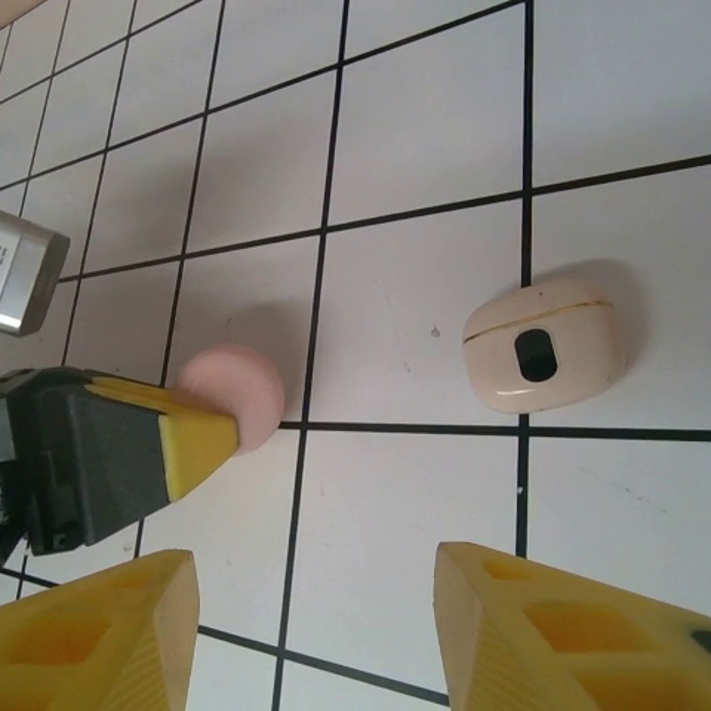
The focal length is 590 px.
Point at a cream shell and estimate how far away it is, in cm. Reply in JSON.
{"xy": [548, 354], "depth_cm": 20.1}
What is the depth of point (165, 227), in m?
0.371
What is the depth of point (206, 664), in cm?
27.4
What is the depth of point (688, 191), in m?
0.210
